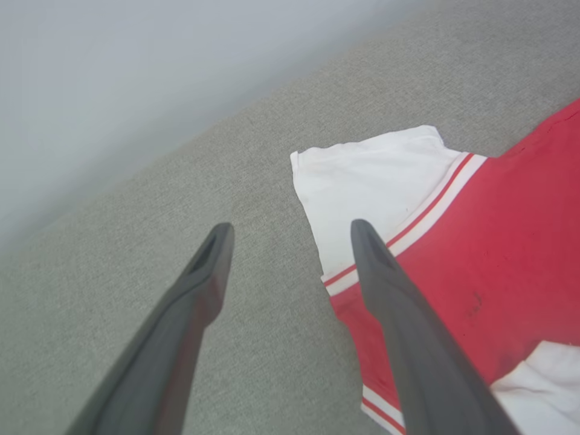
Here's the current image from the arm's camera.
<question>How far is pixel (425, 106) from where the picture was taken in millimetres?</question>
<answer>It's roughly 286 millimetres from the lens.</answer>
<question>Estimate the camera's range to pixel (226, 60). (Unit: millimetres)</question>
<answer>426 millimetres.</answer>
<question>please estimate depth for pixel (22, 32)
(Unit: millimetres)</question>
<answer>It's 295 millimetres away.</answer>
